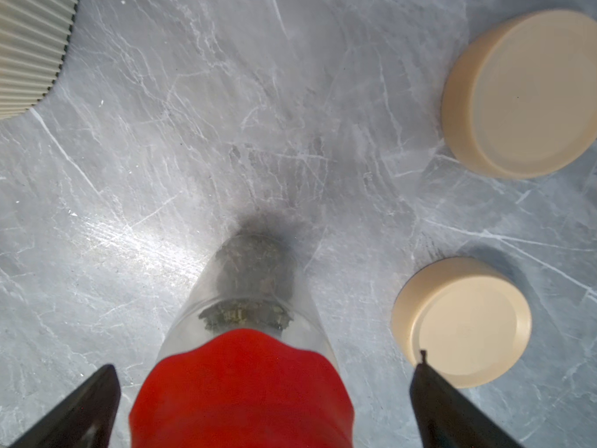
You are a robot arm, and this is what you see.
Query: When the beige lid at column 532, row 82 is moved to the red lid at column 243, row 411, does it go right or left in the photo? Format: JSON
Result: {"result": "left"}
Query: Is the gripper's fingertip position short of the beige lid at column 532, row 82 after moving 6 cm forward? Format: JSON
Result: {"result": true}
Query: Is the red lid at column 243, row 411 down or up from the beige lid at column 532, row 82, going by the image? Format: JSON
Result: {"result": "down"}
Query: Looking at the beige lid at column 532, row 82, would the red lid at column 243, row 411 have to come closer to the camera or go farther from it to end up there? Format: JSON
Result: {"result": "farther"}
